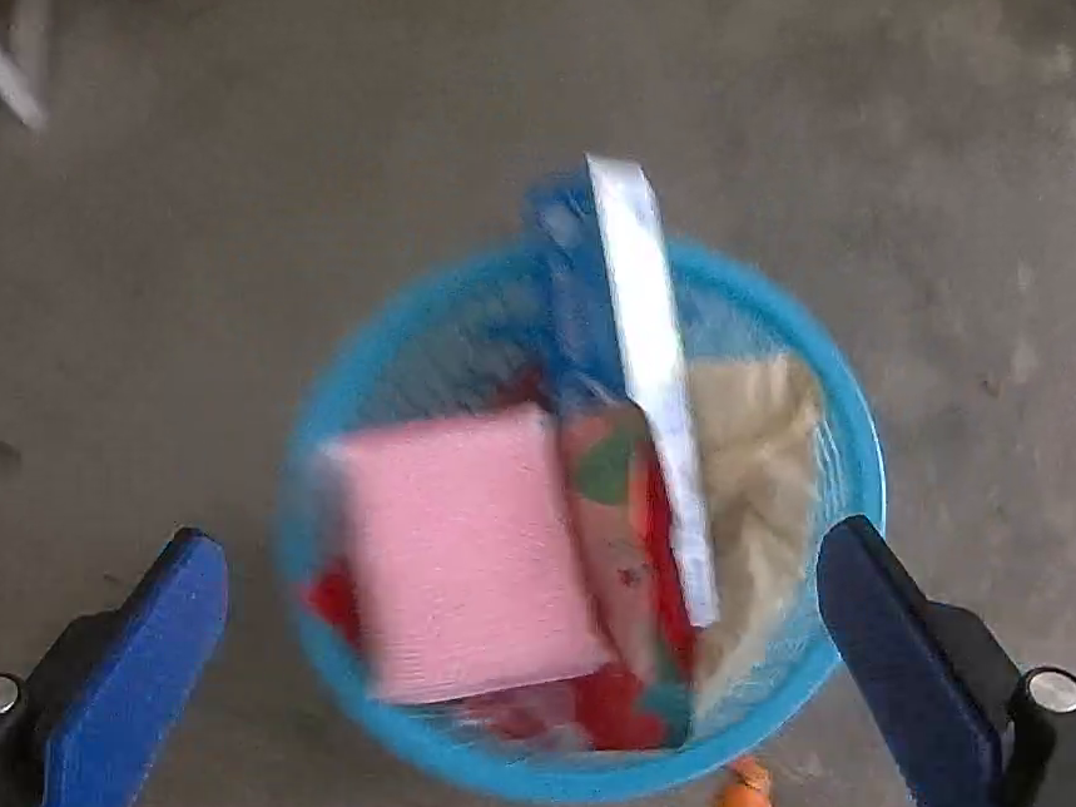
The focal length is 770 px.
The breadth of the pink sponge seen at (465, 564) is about 80 millimeters.
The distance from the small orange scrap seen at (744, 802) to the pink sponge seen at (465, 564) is 264 millimeters.
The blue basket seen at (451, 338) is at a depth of 365 millimeters.
